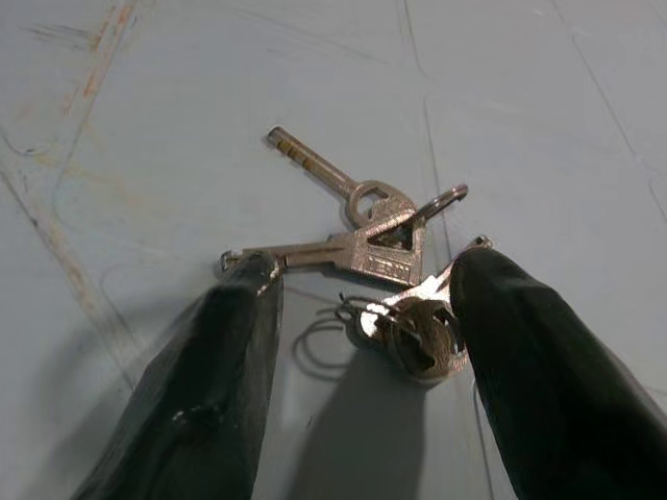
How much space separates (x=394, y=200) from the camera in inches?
5.08

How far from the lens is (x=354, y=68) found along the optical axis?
0.160 metres

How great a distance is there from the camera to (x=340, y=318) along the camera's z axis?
0.366 feet

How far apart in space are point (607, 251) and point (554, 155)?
0.045 metres

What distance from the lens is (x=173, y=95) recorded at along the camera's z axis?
12.5 centimetres

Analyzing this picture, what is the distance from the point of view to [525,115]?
181mm

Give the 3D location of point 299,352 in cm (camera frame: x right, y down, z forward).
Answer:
(-0.8, 2.6, 10.3)

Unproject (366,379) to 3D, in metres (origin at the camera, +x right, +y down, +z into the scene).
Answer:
(0.008, 0.033, 0.104)

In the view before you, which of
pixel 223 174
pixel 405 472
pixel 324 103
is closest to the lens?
pixel 405 472

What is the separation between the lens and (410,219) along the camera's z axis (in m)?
0.127

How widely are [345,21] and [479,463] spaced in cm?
16.4

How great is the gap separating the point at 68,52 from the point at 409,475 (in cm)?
14.3

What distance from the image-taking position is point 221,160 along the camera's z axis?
0.119 meters

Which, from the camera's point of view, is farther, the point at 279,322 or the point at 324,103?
the point at 324,103

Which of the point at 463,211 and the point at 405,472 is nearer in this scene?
the point at 405,472

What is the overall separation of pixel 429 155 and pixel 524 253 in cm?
4.5

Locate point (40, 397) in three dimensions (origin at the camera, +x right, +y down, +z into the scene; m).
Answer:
(-0.057, 0.030, 0.083)

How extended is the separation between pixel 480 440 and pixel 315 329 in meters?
0.048

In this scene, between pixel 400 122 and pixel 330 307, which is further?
pixel 400 122

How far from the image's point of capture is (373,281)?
11.7 centimetres

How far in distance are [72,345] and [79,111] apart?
0.207 feet

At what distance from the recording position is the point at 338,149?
134 mm

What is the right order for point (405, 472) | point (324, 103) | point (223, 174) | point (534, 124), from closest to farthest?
point (405, 472) < point (223, 174) < point (324, 103) < point (534, 124)
